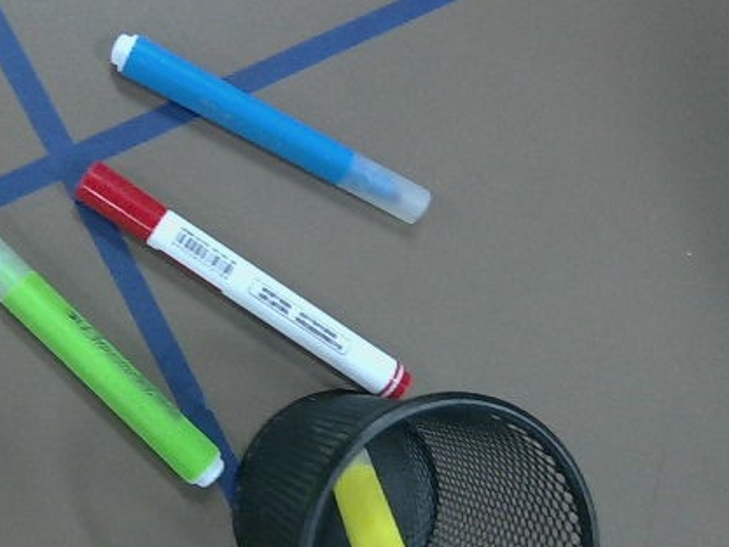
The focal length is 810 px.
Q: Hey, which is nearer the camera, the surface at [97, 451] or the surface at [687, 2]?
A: The surface at [97, 451]
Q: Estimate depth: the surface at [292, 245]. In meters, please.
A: 0.314 m
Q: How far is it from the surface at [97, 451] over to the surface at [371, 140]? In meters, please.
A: 0.160 m
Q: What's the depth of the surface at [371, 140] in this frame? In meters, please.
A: 0.330 m
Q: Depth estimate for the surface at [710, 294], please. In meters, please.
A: 0.382 m
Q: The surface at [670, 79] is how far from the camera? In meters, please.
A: 0.385 m
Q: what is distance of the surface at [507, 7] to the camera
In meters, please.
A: 0.358 m
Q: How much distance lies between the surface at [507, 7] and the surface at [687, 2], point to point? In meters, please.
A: 0.096 m
